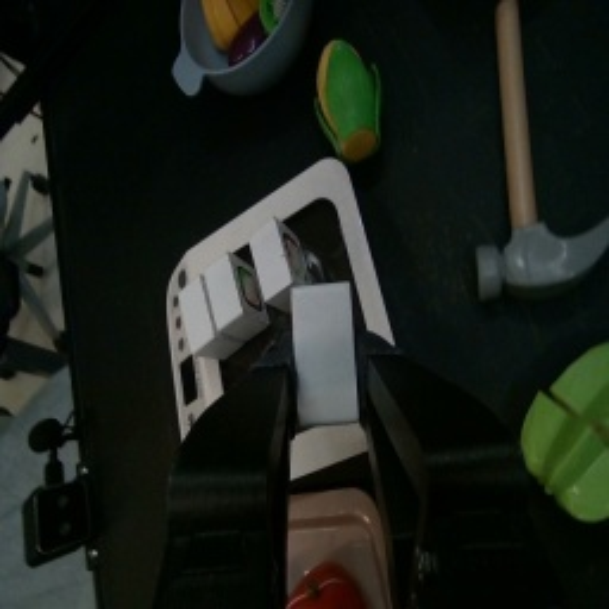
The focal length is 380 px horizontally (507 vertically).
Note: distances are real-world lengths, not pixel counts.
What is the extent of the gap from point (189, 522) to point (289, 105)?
11.93 inches

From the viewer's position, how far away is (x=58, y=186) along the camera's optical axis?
0.447m

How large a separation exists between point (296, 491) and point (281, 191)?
16.4 centimetres

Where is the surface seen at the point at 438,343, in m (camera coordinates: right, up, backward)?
(0.086, -0.020, -0.241)

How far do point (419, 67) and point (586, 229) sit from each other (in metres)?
0.144

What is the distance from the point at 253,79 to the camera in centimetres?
30.6

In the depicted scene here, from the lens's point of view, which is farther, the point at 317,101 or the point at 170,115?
the point at 170,115

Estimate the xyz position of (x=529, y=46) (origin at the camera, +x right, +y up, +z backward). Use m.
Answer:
(0.153, 0.132, -0.254)

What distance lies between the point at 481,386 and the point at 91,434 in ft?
1.111

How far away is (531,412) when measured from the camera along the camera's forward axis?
0.619 feet

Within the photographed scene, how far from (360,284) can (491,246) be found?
8.6 centimetres

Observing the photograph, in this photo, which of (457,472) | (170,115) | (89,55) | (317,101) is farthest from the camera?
(89,55)

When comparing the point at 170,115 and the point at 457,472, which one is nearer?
the point at 457,472

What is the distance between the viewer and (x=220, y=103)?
0.362 meters

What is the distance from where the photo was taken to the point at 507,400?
8.67 inches

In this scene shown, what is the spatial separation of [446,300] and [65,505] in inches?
13.16

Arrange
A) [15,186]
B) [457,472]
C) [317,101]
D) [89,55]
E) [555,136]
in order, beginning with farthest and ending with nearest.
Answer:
[15,186] > [89,55] > [317,101] > [555,136] > [457,472]

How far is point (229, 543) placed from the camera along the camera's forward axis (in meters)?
0.070

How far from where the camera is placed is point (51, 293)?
1363 mm

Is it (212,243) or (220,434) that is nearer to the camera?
(220,434)

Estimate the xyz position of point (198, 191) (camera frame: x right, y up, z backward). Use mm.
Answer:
(-101, 78, -351)

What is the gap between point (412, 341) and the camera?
0.815 feet

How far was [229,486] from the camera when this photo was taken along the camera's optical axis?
71 mm
